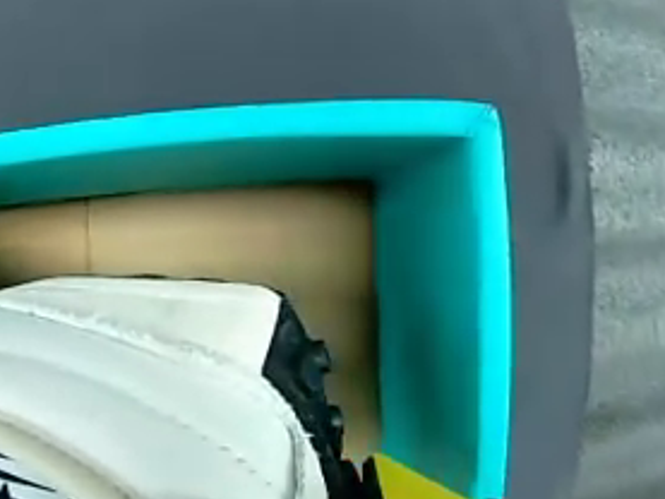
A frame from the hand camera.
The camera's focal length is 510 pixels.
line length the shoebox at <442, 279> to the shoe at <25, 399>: 11.8cm
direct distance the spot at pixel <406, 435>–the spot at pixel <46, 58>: 26.7cm
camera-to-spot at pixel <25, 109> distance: 23.5cm
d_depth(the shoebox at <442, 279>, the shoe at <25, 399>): 8.6cm
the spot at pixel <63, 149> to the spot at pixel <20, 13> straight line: 20.5cm
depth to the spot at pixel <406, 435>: 20.2cm
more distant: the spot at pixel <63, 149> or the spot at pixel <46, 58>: the spot at pixel <46, 58>
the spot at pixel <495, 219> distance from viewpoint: 12.0cm
